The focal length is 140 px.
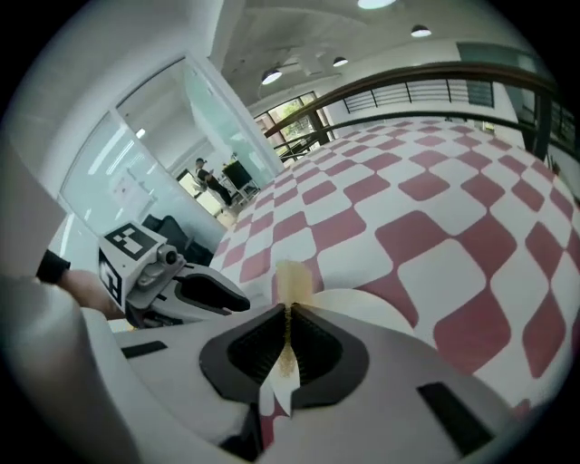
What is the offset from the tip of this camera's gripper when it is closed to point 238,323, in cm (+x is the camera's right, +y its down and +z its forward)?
(-2.4, 0.1, -3.7)

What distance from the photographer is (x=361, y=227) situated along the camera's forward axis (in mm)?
193

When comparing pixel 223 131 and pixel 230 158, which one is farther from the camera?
pixel 230 158

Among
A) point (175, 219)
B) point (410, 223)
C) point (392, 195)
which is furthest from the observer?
point (175, 219)

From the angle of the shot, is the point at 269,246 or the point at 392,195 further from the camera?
the point at 269,246

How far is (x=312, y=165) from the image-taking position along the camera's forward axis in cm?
46.0

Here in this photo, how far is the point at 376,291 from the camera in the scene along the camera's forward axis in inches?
5.08

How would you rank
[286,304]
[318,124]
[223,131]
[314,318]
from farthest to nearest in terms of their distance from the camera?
[223,131] > [318,124] > [286,304] > [314,318]

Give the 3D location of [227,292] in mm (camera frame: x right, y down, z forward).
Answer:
(-82, 77, 160)

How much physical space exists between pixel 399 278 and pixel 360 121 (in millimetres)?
971

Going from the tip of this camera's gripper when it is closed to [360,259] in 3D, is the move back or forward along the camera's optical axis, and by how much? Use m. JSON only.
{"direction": "forward", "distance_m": 0.057}

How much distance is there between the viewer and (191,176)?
2.73 m

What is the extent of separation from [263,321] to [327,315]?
43 mm

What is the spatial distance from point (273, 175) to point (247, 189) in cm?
140.6

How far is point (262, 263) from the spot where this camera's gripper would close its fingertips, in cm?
16.3

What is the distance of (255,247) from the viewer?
309mm

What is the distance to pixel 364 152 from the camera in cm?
33.6

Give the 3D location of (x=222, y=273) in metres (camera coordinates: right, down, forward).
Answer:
(-0.174, 0.102, 0.316)

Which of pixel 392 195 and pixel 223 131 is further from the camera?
pixel 223 131

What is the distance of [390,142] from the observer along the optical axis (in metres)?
0.30

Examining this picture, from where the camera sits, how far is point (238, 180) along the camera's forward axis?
2221 mm

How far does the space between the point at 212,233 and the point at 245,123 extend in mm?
1192

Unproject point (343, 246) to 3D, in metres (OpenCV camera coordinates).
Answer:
(0.075, 0.021, 0.190)

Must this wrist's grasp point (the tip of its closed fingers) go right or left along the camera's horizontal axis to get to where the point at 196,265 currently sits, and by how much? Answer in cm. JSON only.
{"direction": "left", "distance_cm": 13.7}

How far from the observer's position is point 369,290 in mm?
134

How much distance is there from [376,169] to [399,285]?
0.26 metres

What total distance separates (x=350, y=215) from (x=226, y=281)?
221 millimetres
